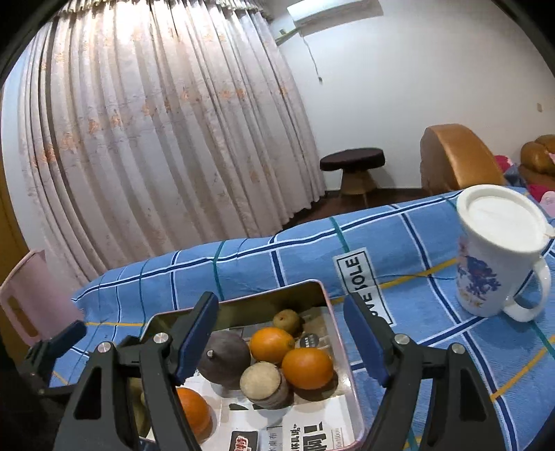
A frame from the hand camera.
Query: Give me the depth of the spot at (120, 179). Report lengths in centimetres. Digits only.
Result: 82.6
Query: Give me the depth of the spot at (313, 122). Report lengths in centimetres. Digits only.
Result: 211.3
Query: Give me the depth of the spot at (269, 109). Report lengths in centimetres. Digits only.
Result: 166.0
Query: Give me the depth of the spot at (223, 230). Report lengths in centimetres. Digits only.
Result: 139.9
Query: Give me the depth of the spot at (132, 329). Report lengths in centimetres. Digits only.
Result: 25.6
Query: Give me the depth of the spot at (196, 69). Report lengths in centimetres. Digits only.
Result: 101.8
